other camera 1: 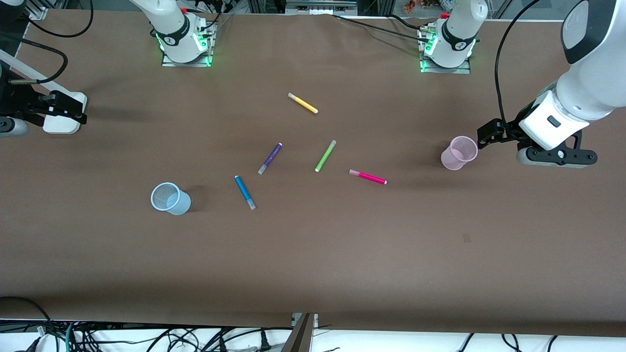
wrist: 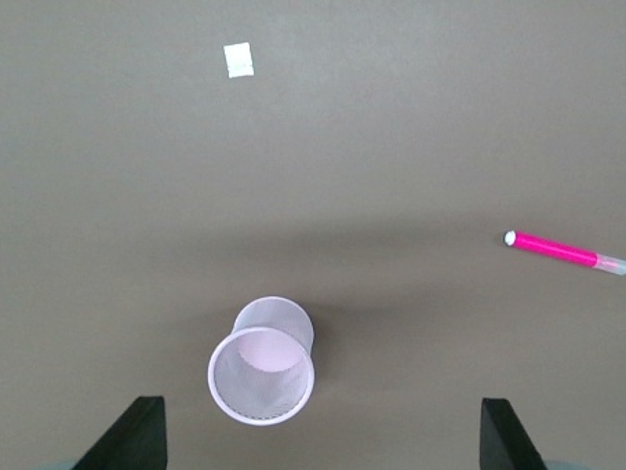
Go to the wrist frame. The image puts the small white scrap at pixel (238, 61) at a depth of 506 millimetres.
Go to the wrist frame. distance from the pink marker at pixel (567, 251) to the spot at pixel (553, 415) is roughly 183 millimetres
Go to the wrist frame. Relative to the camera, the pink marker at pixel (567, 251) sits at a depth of 519 millimetres.
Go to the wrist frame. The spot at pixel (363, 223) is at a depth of 531 millimetres.
